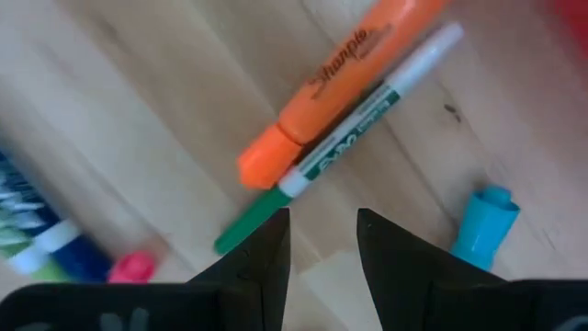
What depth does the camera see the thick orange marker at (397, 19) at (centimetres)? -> approx. 9.7 cm
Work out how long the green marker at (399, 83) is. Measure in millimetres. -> approx. 138 mm
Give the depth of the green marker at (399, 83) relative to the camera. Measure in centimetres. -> approx. 11.0 cm
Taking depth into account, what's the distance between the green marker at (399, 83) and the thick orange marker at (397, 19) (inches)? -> approx. 0.9 in
